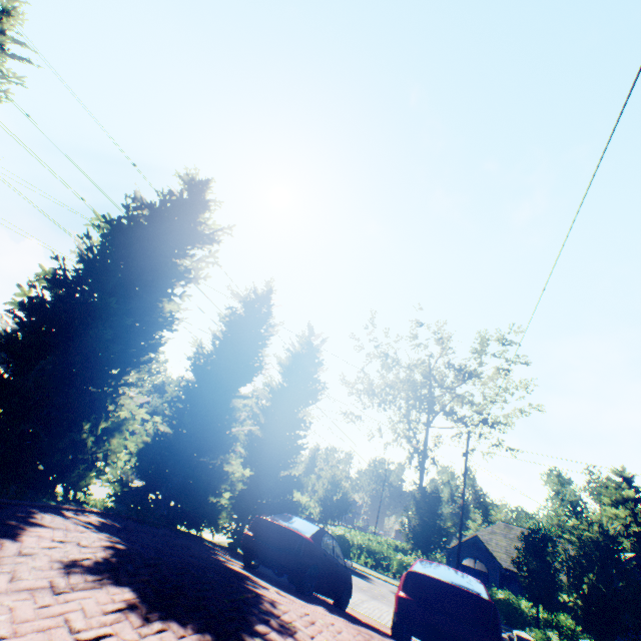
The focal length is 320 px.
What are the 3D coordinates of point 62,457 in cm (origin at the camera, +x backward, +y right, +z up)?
(-655, -527, -279)

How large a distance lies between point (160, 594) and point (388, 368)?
31.7 meters

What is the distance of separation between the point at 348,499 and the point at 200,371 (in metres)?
20.3

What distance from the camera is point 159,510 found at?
1027cm

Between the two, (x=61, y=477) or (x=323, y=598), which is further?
(x=323, y=598)

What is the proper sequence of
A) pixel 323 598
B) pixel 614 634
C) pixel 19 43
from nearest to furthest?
pixel 19 43 → pixel 323 598 → pixel 614 634

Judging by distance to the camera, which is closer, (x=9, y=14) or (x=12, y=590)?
(x=12, y=590)

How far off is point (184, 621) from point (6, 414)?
637 cm

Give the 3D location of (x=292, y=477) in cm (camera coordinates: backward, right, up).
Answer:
(-1625, -140, -795)

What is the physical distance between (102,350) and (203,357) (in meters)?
5.04

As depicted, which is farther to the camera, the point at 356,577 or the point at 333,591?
the point at 356,577

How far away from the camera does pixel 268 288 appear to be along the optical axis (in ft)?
51.9

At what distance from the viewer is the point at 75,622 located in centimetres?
276

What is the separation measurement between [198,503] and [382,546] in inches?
852

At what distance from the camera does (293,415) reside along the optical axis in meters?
18.0

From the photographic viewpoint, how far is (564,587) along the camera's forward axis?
13344 mm

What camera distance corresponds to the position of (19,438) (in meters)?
6.77

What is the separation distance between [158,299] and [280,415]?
1078 centimetres

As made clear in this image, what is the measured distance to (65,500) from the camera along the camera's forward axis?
716cm

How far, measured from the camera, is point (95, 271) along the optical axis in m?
9.22

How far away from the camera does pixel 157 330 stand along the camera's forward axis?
9289 millimetres

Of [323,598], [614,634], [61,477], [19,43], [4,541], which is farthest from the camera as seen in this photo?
[614,634]

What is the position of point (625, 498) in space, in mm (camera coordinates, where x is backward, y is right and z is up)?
(-55000, 52336, -30508)
